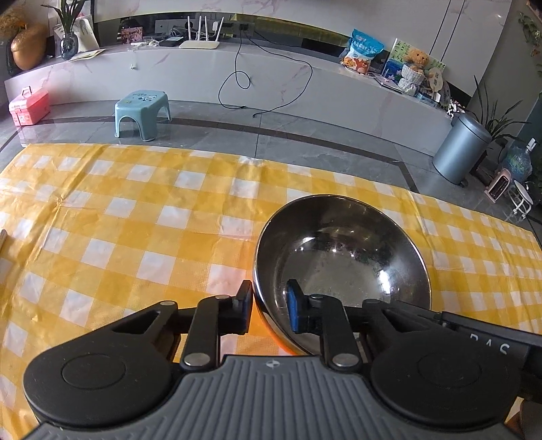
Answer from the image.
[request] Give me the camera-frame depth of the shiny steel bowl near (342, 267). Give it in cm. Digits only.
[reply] 18.3
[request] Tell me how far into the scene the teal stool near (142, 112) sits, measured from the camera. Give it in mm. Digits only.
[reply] 818
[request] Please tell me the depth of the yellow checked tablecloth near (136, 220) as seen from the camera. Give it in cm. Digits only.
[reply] 21.9
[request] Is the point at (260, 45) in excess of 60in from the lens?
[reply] No.
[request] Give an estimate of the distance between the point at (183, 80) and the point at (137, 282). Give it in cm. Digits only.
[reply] 120.7
